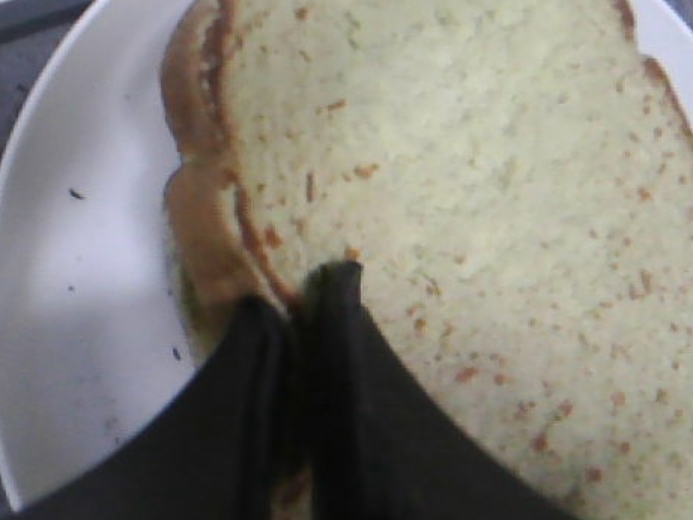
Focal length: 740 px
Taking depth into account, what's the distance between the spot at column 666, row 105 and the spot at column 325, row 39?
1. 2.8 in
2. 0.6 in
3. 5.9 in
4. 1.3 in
1
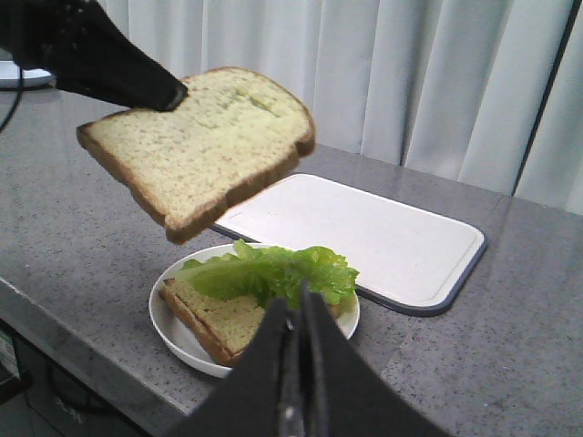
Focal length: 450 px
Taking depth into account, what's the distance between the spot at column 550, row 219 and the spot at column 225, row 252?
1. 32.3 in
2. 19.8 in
2
